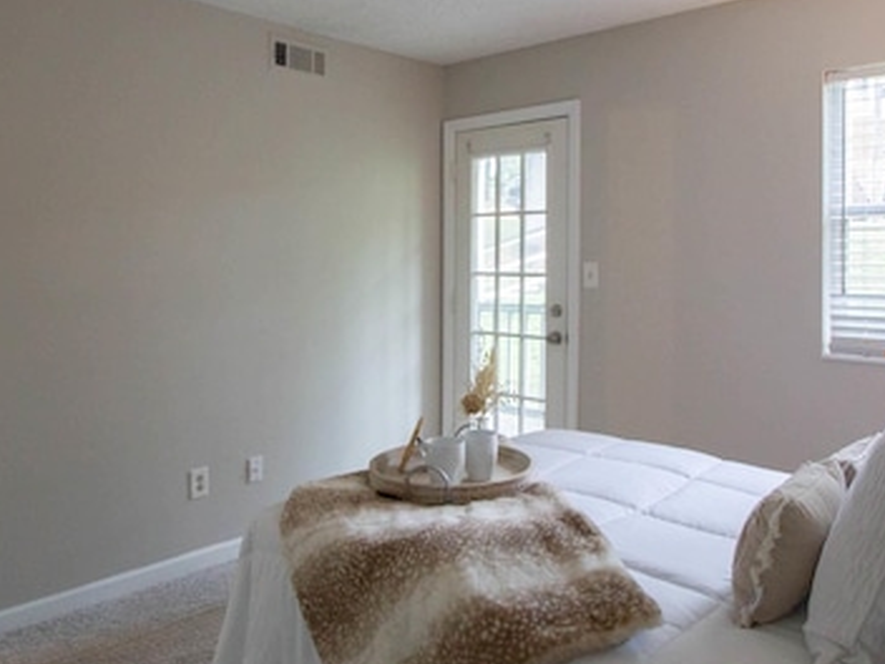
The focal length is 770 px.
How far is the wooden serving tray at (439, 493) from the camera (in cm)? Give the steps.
Edges: (364, 477), (528, 474)
Actual size ≈ 39.9 cm
Size in pixels = √((528 - 364)² + (477 - 474)²) = 164 px
Distance from the camera = focal length · actual size / size in pixels = 770 · 39.9 / 164 = 187.3 cm
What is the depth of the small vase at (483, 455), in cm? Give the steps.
Edges: (480, 428), (481, 482)
Actual size ≈ 13.9 cm
Size in pixels = √((481 - 480)² + (482 - 428)²) = 54 px
Distance from the camera = focal length · actual size / size in pixels = 770 · 13.9 / 54 = 198.2 cm
